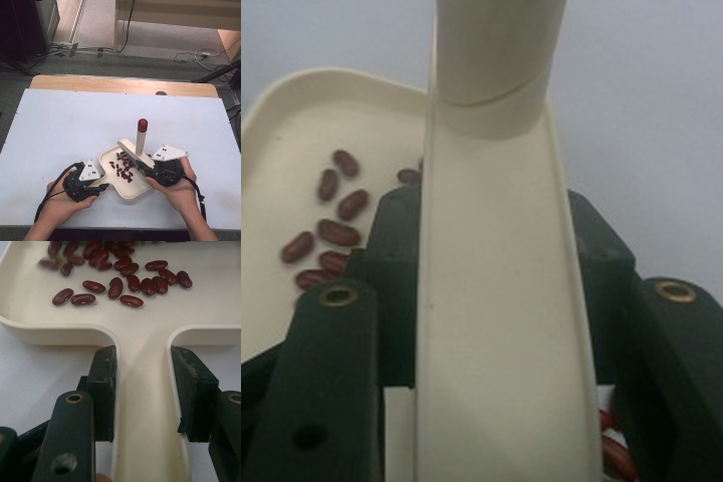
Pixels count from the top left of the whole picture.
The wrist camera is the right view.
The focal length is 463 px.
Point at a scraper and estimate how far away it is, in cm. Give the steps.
Pixel: (496, 291)
Opposite edges: (420, 227), (573, 227)
Size in the image = 573 − 420 = 153 px
Actual size ≈ 2.7 cm
Distance = focal length × actual size / size in the image = 463 × 2.7 / 153 = 8.2 cm
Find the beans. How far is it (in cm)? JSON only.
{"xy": [337, 232], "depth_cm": 18.1}
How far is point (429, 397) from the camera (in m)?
0.065
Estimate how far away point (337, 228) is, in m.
0.182
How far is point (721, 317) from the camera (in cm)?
6.8
